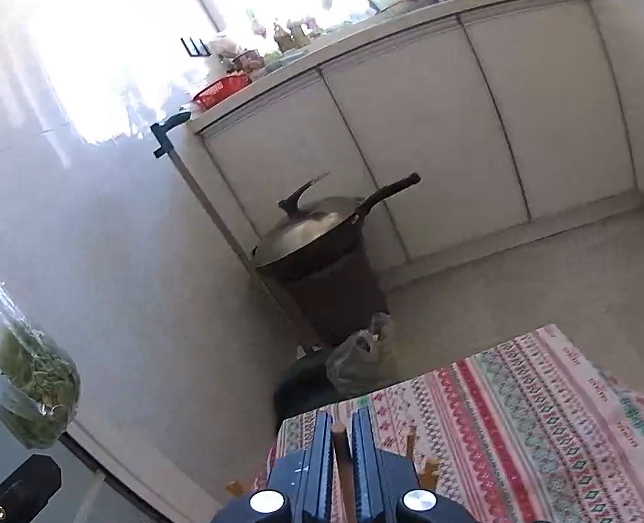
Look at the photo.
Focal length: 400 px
Which is nearest the camera out of point x=387, y=183 and point x=157, y=182?
Answer: point x=157, y=182
Depth comparison between point x=370, y=89 and point x=50, y=424: which is farther?
Answer: point x=370, y=89
What is the distance between the camera and point x=413, y=147 (inches)? Number only.
Answer: 41.6
Let me know the depth of point x=142, y=71. Measure in inches. Number only.
Answer: 37.4
Could you work out the distance between point x=157, y=182 and point x=387, y=183 (inches)? Number only.
Answer: 24.4
